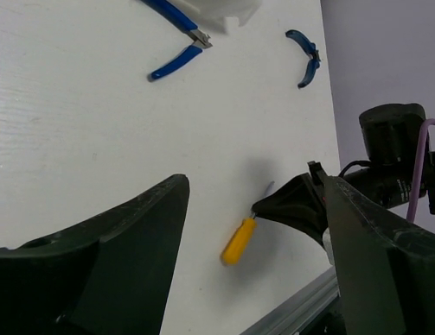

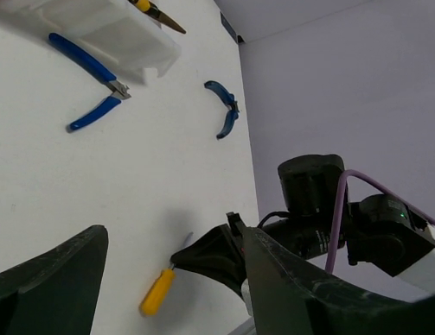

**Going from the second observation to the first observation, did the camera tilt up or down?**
down

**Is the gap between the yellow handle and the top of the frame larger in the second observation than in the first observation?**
yes

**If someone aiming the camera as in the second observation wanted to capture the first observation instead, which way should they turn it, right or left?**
left

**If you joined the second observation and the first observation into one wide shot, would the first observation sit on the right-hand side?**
no

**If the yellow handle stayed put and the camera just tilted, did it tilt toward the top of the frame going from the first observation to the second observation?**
yes

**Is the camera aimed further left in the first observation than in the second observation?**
yes

